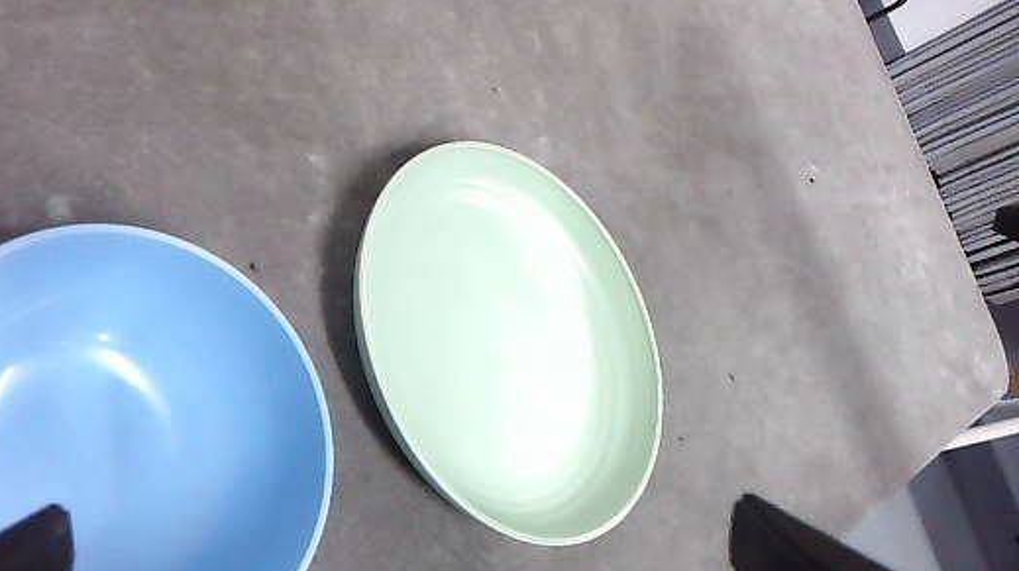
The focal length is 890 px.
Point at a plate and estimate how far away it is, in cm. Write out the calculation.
Pixel: (509, 340)
Edge pixels: (447, 144), (567, 545)
Apparent size = √((567 − 447)² + (545 − 144)²) = 419 px
Actual size ≈ 19.8 cm
Depth = focal length × actual size / apparent size = 890 × 19.8 / 419 = 42.1 cm
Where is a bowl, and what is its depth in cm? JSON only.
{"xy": [101, 454], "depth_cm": 30.4}
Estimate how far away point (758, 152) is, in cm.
70.7
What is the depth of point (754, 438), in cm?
57.6
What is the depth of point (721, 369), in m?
0.578
